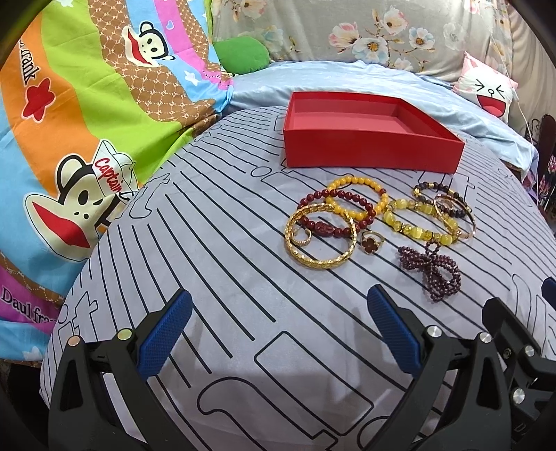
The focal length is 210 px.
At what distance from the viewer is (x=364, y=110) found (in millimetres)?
378

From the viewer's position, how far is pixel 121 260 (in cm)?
17.6

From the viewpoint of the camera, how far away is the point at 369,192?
0.21 meters

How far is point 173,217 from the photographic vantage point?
21.3 centimetres

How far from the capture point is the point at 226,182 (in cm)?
24.8

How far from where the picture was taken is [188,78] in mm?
447

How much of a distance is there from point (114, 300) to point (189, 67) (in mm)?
642

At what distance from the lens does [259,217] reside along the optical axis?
20.0 centimetres

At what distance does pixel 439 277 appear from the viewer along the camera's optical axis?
0.420ft

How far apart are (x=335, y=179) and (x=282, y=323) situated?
0.16 metres

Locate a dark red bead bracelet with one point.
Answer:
(335,212)

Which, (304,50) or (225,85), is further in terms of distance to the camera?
(304,50)

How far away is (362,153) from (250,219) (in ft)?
0.48

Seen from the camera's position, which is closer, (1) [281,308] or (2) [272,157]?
(1) [281,308]

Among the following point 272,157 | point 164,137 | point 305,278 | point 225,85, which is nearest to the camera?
point 305,278

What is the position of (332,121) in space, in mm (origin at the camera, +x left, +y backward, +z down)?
(-101, -358, -196)

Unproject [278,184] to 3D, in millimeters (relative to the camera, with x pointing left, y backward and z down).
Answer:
(-1, -231, -45)

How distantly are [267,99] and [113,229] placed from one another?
1.625 ft
